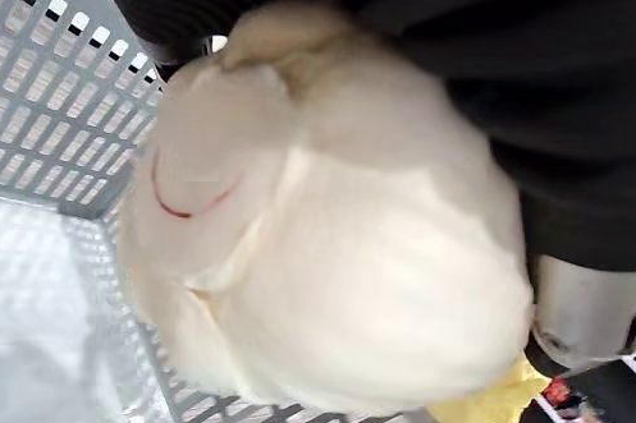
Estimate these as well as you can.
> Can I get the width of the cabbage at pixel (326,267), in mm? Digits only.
81
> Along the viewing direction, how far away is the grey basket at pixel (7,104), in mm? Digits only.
237
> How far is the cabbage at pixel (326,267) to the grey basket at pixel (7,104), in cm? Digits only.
27
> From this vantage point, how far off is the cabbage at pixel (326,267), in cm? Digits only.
7
